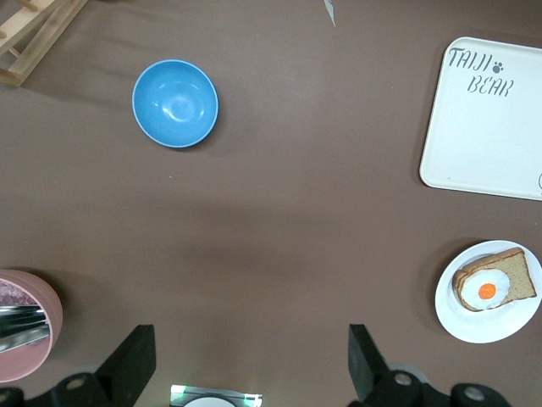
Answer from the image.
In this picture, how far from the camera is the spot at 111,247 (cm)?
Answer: Roughly 61.5 centimeters
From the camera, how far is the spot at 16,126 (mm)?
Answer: Roughly 560 millimeters
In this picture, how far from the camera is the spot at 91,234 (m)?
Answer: Roughly 0.608 meters
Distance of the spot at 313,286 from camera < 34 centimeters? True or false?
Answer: False
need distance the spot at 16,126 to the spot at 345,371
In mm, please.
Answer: Roughly 787 millimeters
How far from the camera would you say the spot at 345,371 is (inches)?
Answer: Roughly 27.6 inches
